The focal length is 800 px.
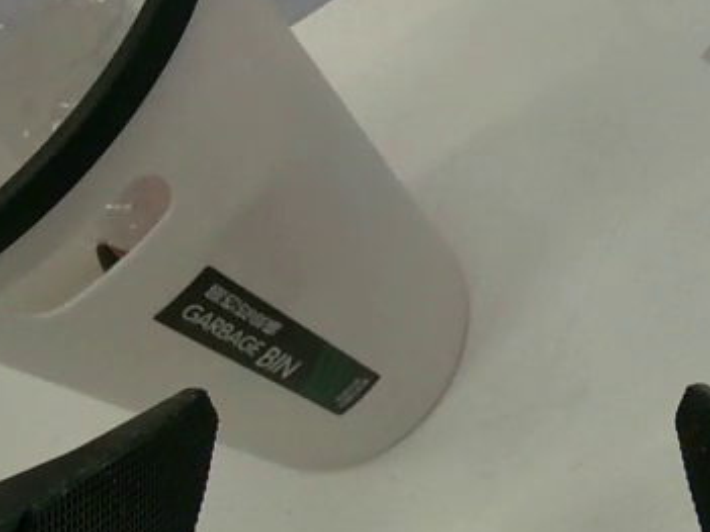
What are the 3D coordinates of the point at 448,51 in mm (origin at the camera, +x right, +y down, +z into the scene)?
(64, -145, 540)

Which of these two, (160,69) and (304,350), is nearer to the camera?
(160,69)

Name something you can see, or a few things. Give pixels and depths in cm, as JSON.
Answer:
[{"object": "bin", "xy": [278, 308], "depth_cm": 29.8}]

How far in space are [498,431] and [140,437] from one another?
28.7cm

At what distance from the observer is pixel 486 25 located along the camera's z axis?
1.749 ft

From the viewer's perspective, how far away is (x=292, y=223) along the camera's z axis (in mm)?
286

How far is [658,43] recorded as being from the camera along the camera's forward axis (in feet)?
1.477

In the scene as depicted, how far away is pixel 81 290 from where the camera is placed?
25.6 centimetres

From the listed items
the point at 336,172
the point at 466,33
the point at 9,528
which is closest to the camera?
the point at 9,528

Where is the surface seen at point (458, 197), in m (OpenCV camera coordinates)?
(0.062, -0.041, 0.471)

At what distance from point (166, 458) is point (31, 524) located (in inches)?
1.56

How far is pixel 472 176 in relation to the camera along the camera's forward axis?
1.553 ft

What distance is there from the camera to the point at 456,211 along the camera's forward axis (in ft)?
1.529

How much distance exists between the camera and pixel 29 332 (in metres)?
0.266

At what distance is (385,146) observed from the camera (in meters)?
0.525

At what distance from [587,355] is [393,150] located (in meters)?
0.204

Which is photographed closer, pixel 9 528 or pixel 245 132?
pixel 9 528

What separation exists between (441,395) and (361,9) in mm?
337
